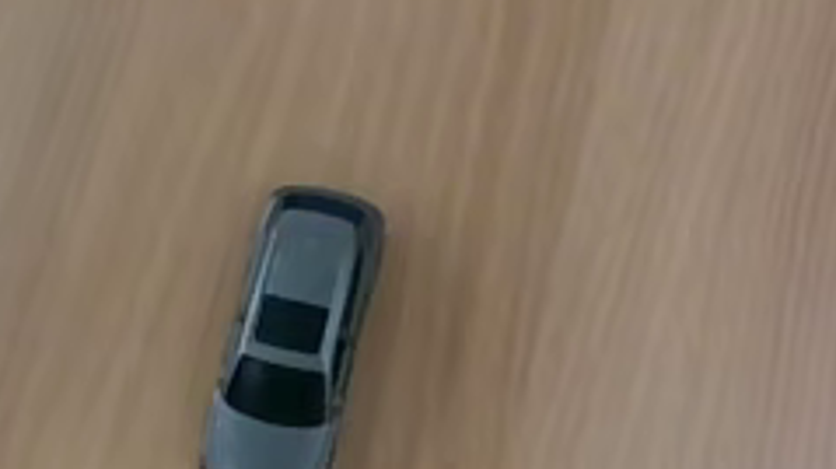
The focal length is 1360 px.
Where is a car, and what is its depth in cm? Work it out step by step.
Pixel: (292, 348)
Edge pixels: (231, 335), (350, 363)
Size in pixels = √((350 − 231)² + (363 − 335)²) = 122 px
Actual size ≈ 2.5 cm
Distance = focal length × actual size / size in pixels = 1360 × 2.5 / 122 = 27.9 cm
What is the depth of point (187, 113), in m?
0.307
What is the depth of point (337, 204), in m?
0.283
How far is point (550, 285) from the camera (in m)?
0.296
